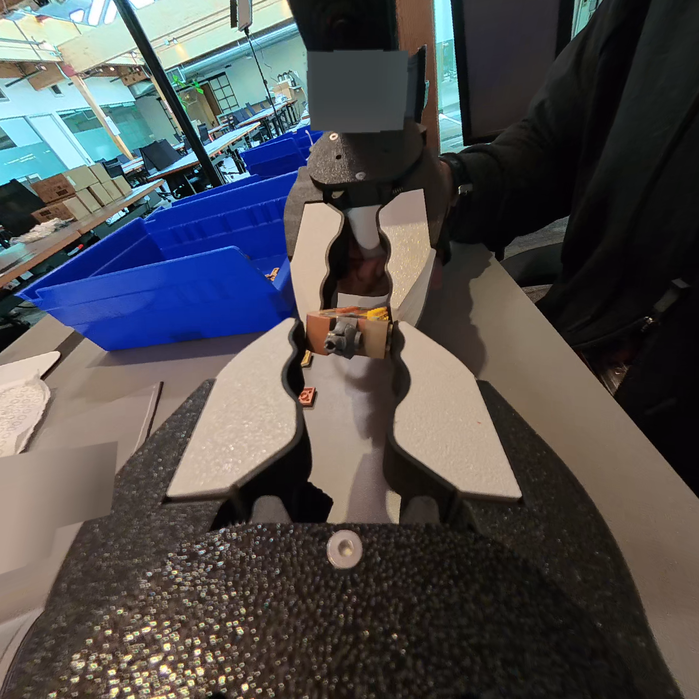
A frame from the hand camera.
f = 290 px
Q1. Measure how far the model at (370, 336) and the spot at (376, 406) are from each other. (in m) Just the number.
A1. 0.104

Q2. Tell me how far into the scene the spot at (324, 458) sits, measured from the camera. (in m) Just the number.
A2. 0.197

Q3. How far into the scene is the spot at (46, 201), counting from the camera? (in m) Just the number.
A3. 2.161

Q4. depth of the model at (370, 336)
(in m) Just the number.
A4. 0.124

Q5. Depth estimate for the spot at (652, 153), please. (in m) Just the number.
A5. 0.175

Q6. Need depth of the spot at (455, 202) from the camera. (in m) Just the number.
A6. 0.292

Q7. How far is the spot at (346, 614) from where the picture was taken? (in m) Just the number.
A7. 0.042

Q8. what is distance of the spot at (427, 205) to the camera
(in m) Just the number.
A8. 0.163

